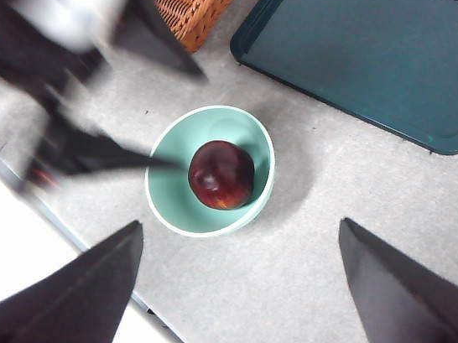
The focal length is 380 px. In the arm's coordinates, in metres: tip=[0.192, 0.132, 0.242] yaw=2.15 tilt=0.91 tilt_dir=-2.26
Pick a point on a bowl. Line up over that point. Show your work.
Bowl: pixel (165, 193)
Going straight down, the gripper lands at: (333, 297)
Gap right in the picture ≈ -0.130 m
Gap up in the picture ≈ 0.083 m
Picture right, in the arm's axes = (cos(yaw), sin(yaw)) = (cos(2.15), sin(2.15)) = (-0.547, 0.837)
Picture up, in the arm's axes = (-sin(yaw), cos(yaw)) = (-0.837, -0.547)
Move = gap right × picture right + gap up × picture up = -0.130 × (-0.547, 0.837) + 0.083 × (-0.837, -0.547) = (0.002, -0.154) m
Goal = tip + move = (0.192, 0.132) + (0.002, -0.154) = (0.194, -0.022) m
Length of the move = √(0.002² + (-0.154)²) = 0.154 m
Lined up before moving (within 0.02 m)? 0.154 ≥ 0.02, so no
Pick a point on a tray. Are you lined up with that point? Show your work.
Tray: pixel (377, 41)
Going straight down, the gripper lands at: (333, 297)
Gap right in the picture ≈ 0.068 m
Gap up in the picture ≈ 0.236 m
Picture right, in the arm's axes = (cos(yaw), sin(yaw)) = (cos(2.15), sin(2.15)) = (-0.547, 0.837)
Picture up, in the arm's axes = (-sin(yaw), cos(yaw)) = (-0.837, -0.547)
Move = gap right × picture right + gap up × picture up = 0.068 × (-0.547, 0.837) + 0.236 × (-0.837, -0.547) = (-0.235, -0.072) m
Goal = tip + move = (0.192, 0.132) + (-0.235, -0.072) = (-0.043, 0.060) m
Length of the move = √((-0.235)² + (-0.072)²) = 0.246 m
Lined up (within 0.02 m)? 0.246 ≥ 0.02, so no
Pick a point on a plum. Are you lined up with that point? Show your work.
Plum: pixel (221, 174)
Going straight down, the gripper lands at: (333, 297)
Gap right in the picture ≈ -0.071 m
Gap up in the picture ≈ 0.087 m
Picture right, in the arm's axes = (cos(yaw), sin(yaw)) = (cos(2.15), sin(2.15)) = (-0.547, 0.837)
Picture up, in the arm's axes = (-sin(yaw), cos(yaw)) = (-0.837, -0.547)
Move = gap right × picture right + gap up × picture up = -0.071 × (-0.547, 0.837) + 0.087 × (-0.837, -0.547) = (-0.034, -0.107) m
Goal = tip + move = (0.192, 0.132) + (-0.034, -0.107) = (0.158, 0.025) m
Length of the move = √((-0.034)² + (-0.107)²) = 0.112 m
Lined up (within 0.02 m)? 0.112 ≥ 0.02, so no
